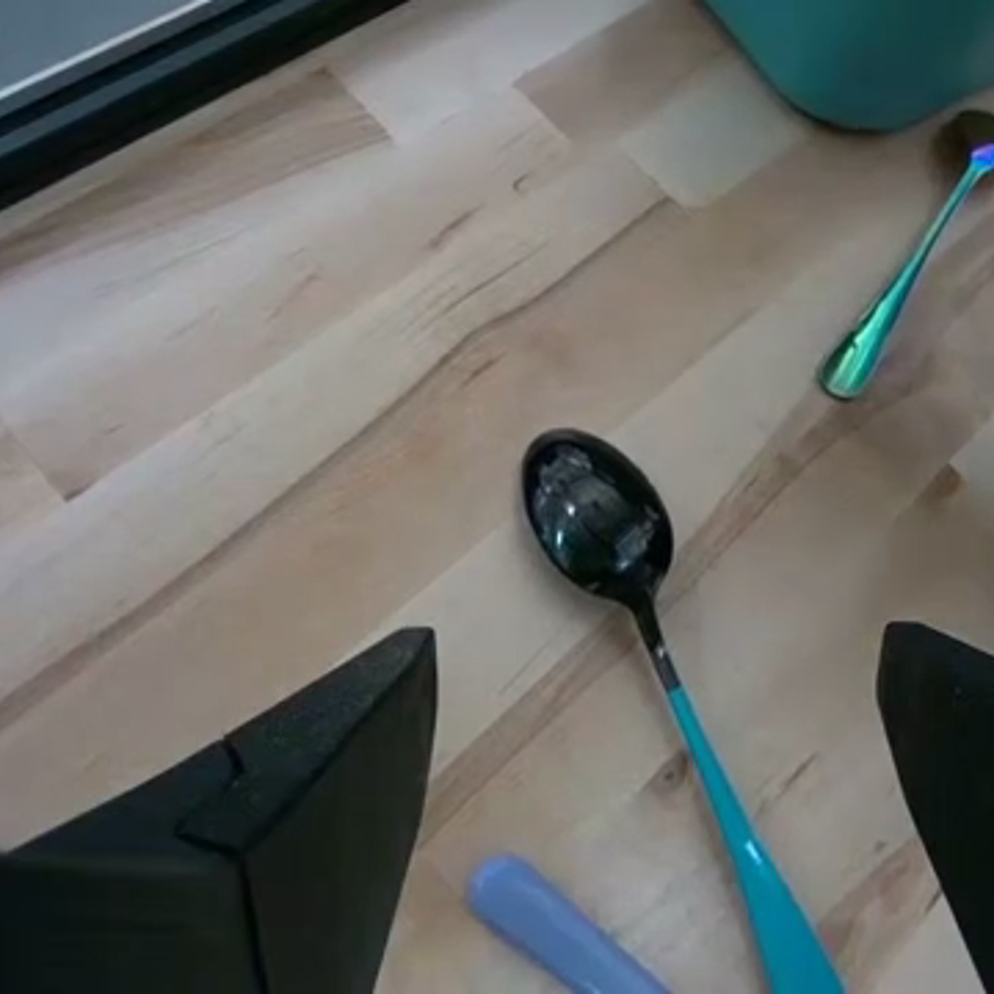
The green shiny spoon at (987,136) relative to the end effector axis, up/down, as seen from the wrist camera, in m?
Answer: up: 0.074 meters
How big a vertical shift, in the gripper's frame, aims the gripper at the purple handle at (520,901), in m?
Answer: down: 0.129 meters
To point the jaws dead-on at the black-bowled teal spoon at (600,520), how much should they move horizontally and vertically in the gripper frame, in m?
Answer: left: 0.004 meters and down: 0.043 meters
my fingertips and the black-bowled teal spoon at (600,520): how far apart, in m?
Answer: 0.168 meters
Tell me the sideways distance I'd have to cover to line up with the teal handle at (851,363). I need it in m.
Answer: right: 0.088 meters
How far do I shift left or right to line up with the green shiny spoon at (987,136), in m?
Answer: right: 0.161 meters
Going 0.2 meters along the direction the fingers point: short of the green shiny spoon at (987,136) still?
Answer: yes
